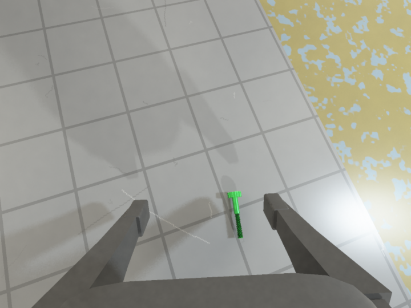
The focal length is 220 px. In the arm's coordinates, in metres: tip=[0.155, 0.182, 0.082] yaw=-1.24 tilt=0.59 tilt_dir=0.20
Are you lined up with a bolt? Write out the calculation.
Bolt: at (236, 211)
Going straight down, the gripper lands at: (203, 208)
Offset right in the picture ≈ 0.022 m
Offset up in the picture ≈ -0.003 m
Picture right, in the arm's axes = (cos(yaw), sin(yaw)) = (cos(-1.24), sin(-1.24)) = (0.325, -0.946)
Picture up, in the arm's axes = (-sin(yaw), cos(yaw)) = (0.946, 0.325)
Move = offset right × picture right + offset up × picture up = 0.022 × (0.325, -0.946) + (-0.003) × (0.946, 0.325) = (0.004, -0.022) m
Target = tip + move = (0.155, 0.182) + (0.004, -0.022) = (0.159, 0.160) m
Distance to move = √(0.004² + (-0.022)²) = 0.022 m
Lined up (within 0.02 m)? 0.022 ≥ 0.02, so no
